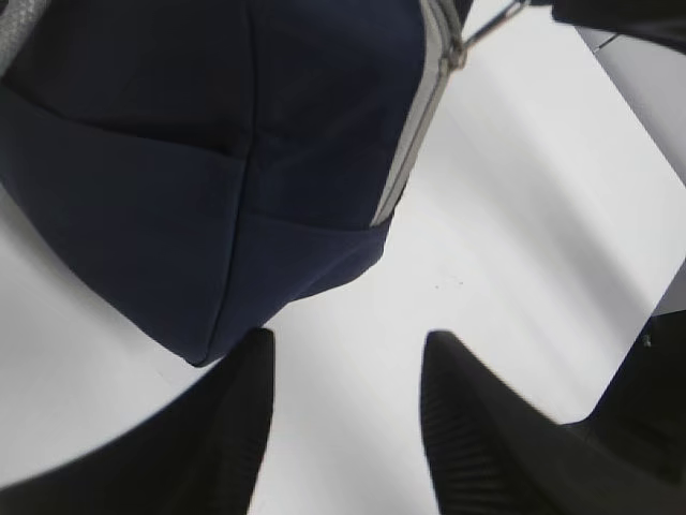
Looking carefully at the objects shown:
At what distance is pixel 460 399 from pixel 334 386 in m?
0.292

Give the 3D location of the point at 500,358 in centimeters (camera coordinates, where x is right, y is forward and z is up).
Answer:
(13.2, 44.5, -9.9)

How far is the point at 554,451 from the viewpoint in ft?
0.236

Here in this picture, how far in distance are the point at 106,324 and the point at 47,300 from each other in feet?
0.113

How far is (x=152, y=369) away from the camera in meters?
0.319

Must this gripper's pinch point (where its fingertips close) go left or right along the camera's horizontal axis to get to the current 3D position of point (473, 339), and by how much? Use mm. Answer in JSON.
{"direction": "right", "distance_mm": 106}

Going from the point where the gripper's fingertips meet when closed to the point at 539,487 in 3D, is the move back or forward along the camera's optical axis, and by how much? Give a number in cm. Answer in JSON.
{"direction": "back", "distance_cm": 5.9}

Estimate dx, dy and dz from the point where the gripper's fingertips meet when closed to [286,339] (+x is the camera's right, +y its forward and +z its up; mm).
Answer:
(-41, 245, -37)

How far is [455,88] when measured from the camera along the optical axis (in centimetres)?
53.2

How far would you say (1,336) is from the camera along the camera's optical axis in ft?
0.950

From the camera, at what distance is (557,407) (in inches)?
17.96

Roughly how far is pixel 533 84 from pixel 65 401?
0.539 meters

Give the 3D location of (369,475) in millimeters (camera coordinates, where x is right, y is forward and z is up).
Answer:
(18, 362, -160)

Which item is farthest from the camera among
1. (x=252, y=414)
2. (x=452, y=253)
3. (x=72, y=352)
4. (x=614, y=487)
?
(x=452, y=253)

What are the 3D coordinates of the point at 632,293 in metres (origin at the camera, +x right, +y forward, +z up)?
(0.300, 0.551, -0.055)

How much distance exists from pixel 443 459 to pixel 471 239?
388 millimetres

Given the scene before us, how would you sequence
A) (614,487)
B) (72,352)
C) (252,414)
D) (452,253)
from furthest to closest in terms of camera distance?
1. (452,253)
2. (72,352)
3. (252,414)
4. (614,487)

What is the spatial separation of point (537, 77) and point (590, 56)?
12.6 centimetres

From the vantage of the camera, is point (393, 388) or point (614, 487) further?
point (393, 388)

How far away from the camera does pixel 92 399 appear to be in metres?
0.300

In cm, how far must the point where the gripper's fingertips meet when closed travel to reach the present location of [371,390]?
27.4

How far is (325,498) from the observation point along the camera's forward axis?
0.343 meters

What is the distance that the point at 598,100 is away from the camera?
2.101 feet

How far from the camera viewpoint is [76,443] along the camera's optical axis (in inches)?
11.46

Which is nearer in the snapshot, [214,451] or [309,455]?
[214,451]

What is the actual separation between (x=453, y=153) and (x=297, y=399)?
0.900ft

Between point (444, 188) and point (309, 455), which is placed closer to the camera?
point (309, 455)
